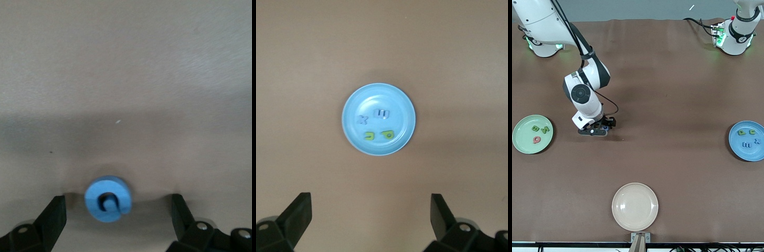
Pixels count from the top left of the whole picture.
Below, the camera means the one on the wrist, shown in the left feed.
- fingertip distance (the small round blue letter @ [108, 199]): 0.023 m
